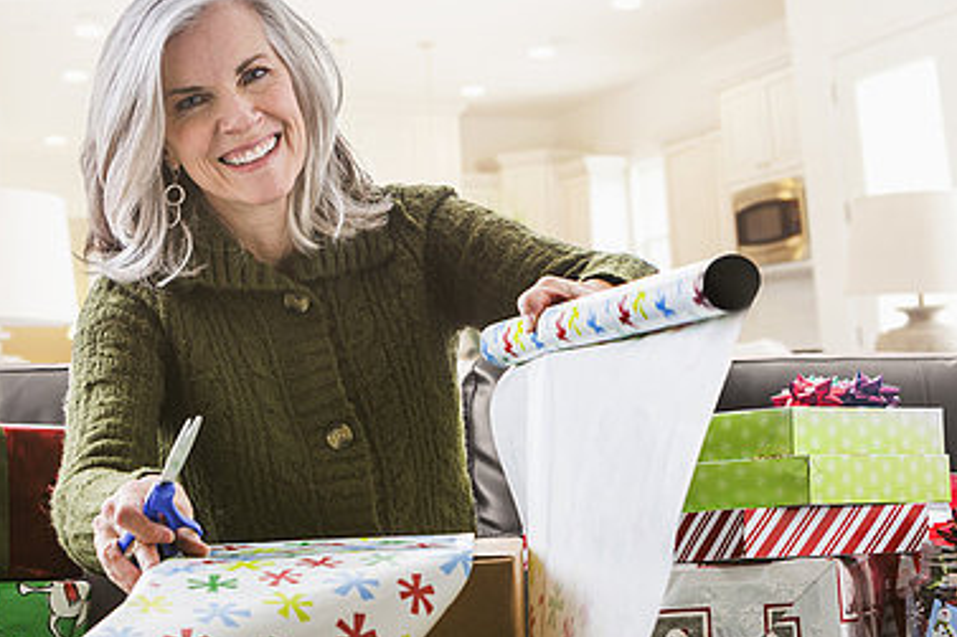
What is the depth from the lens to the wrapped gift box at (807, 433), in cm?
135.4
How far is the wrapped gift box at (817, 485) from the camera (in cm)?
131.9
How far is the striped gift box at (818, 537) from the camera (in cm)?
130.6
